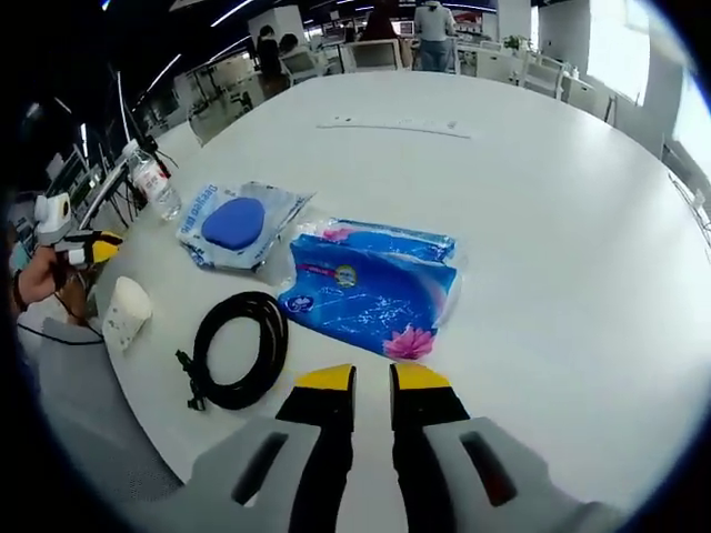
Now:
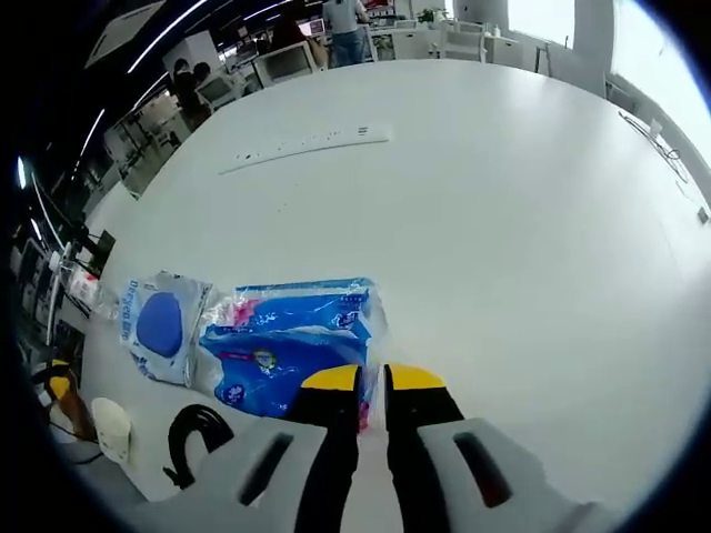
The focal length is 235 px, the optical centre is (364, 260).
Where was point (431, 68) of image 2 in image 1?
[512, 93]
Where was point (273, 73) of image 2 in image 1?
[358, 62]
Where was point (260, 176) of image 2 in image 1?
[359, 135]
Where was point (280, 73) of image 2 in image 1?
[364, 64]
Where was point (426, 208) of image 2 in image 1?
[495, 188]
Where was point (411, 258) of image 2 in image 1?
[481, 215]
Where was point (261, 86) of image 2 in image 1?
[343, 70]
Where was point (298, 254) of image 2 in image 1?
[392, 193]
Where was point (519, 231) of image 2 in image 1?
[561, 223]
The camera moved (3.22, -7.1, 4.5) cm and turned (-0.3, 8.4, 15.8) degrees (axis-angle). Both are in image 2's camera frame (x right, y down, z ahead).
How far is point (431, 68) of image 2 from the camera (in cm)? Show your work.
Match in image 1: (512, 93)
Lens distortion: too large to triangulate
Depth ~ 47.4 cm
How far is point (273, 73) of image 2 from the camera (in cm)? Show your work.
Match in image 1: (358, 62)
Lens distortion: too large to triangulate
Depth ~ 141.4 cm
